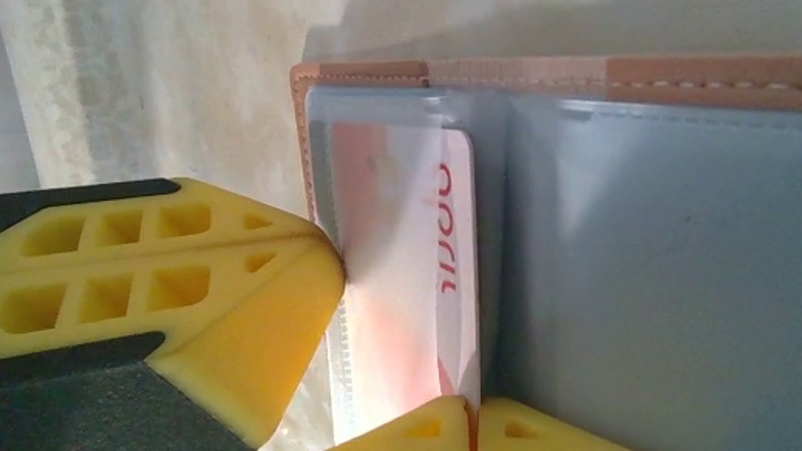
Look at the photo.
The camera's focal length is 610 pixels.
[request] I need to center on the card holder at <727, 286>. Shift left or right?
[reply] right
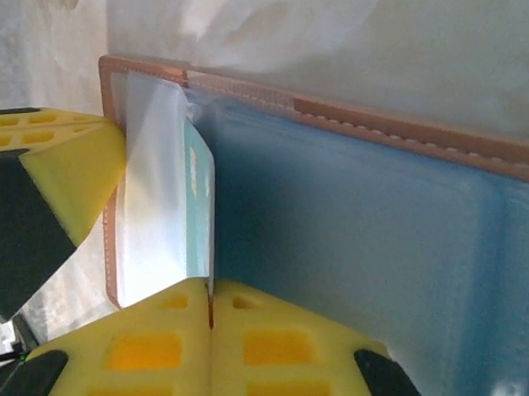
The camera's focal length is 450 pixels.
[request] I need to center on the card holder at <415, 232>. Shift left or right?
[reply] right
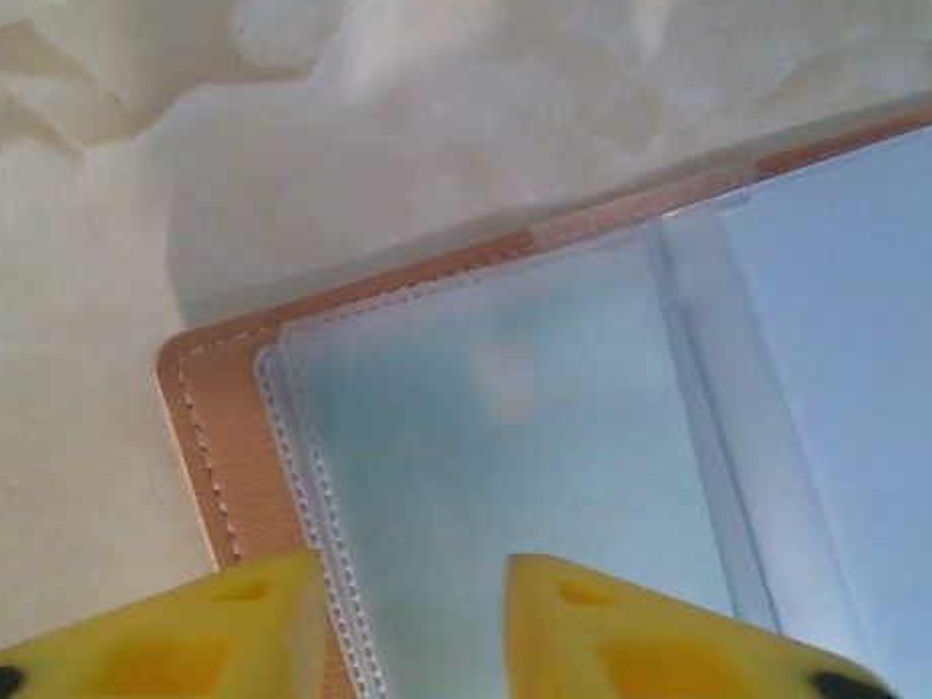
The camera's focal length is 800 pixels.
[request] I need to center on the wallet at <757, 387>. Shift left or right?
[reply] right
